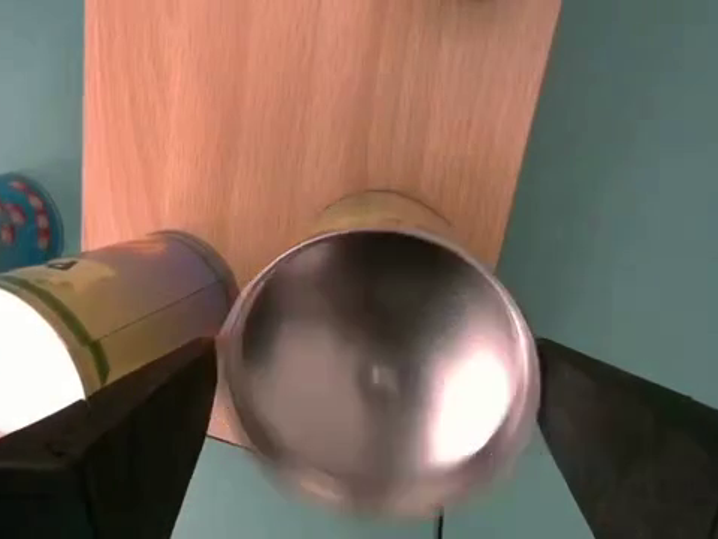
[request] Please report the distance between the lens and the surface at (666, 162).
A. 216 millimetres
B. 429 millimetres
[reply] A
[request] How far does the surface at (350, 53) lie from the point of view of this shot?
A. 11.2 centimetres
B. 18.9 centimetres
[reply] B
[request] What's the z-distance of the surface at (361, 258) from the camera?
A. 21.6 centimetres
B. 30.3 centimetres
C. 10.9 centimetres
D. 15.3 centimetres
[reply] C
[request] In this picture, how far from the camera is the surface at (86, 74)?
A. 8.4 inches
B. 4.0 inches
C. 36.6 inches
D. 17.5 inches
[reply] A
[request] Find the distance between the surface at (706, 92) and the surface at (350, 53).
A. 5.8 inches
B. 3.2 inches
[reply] A
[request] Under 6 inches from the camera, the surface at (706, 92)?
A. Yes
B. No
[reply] B
